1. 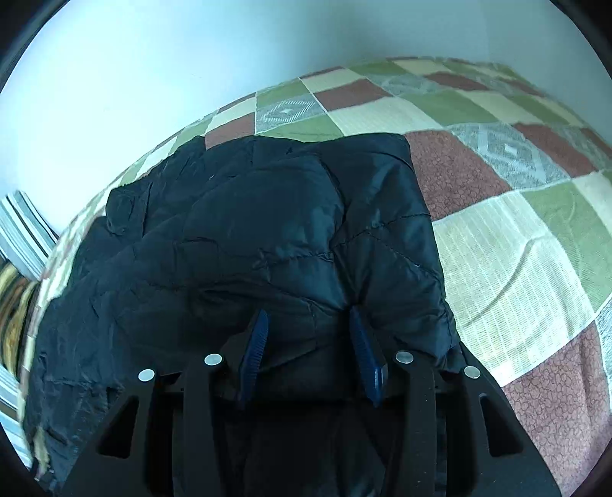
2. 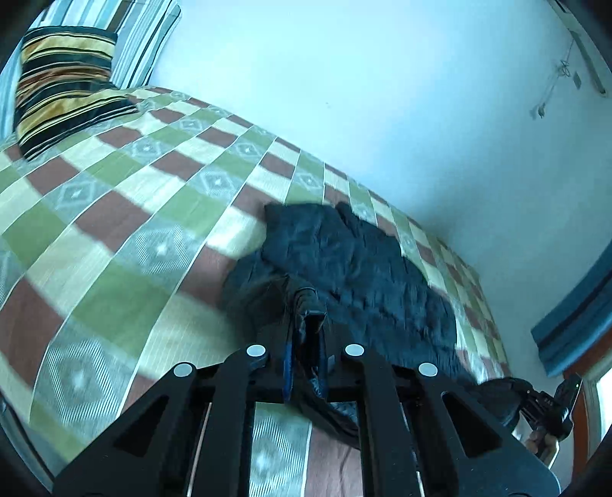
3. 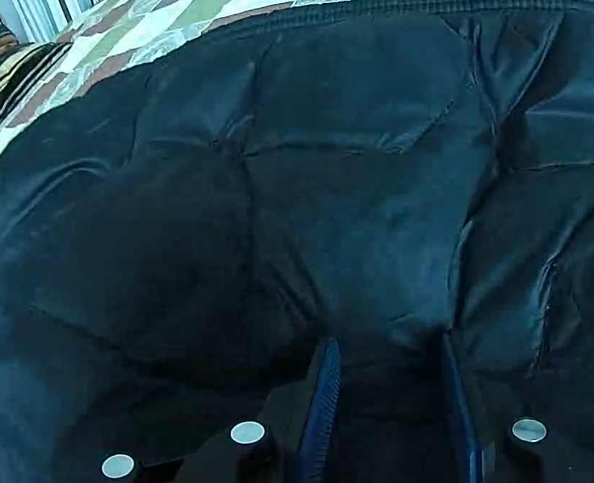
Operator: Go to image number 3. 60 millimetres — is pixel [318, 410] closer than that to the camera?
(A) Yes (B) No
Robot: (B) No
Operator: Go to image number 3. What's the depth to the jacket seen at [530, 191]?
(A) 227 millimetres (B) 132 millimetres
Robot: (B) 132 millimetres
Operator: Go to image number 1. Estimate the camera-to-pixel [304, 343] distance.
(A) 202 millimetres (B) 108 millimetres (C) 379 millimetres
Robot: (B) 108 millimetres
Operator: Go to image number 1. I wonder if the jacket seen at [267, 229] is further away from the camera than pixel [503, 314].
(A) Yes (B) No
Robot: (A) Yes
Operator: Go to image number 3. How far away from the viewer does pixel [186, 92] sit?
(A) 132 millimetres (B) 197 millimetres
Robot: (B) 197 millimetres
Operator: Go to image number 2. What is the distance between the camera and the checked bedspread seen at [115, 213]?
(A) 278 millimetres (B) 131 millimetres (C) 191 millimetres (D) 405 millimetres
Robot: (A) 278 millimetres
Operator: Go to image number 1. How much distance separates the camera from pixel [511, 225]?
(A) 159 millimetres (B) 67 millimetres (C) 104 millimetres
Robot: (C) 104 millimetres
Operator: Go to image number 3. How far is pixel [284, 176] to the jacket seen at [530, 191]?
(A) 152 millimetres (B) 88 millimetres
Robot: (B) 88 millimetres
